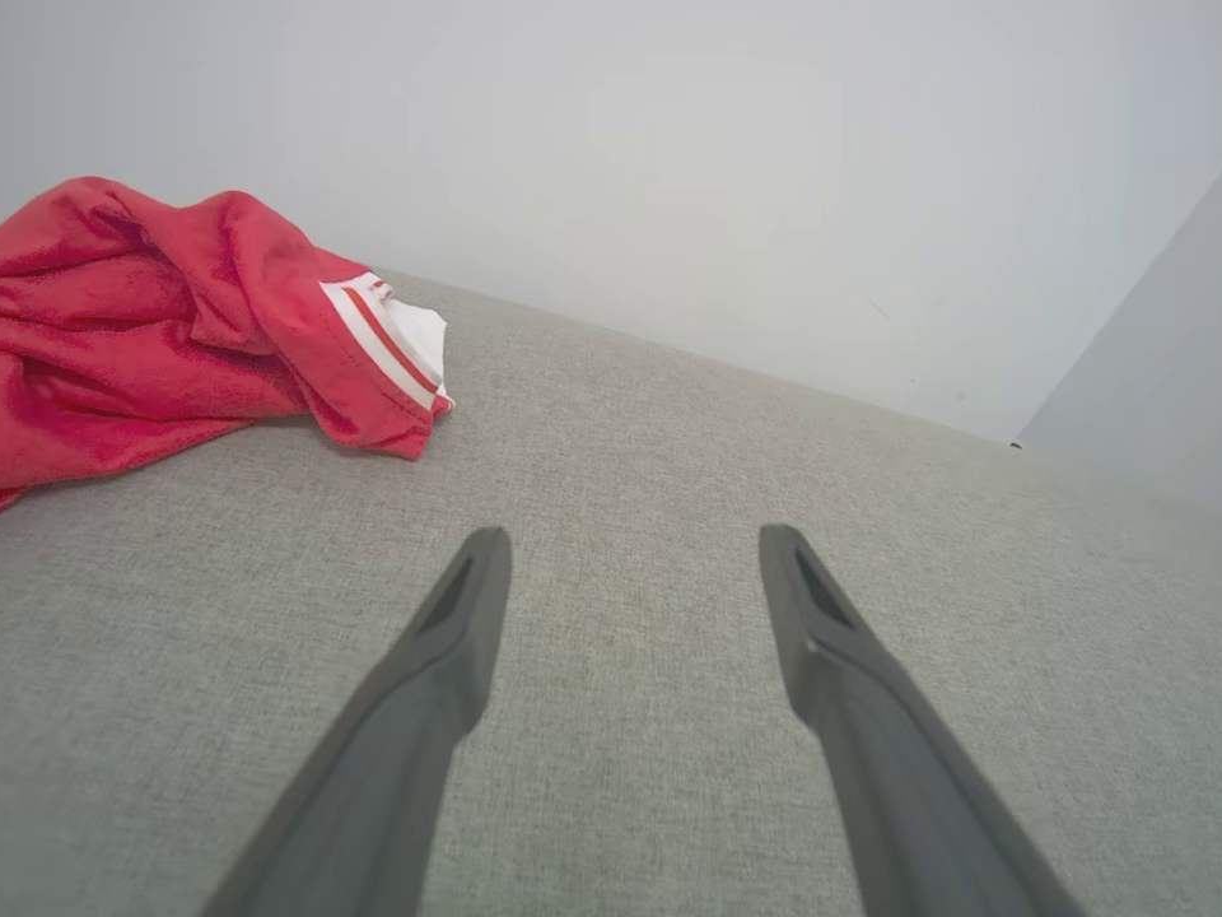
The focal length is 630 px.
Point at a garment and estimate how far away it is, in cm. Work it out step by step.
Pixel: (74, 358)
Edges: (57, 186), (136, 467)
Size in the image = √((136 − 57)² + (467 − 186)²) = 292 px
Actual size ≈ 10.8 cm
Distance from the camera = focal length × actual size ÷ size in the image = 630 × 10.8 ÷ 292 = 23.3 cm
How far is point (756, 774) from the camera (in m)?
0.21
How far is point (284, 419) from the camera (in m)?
0.27
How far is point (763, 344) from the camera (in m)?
0.70
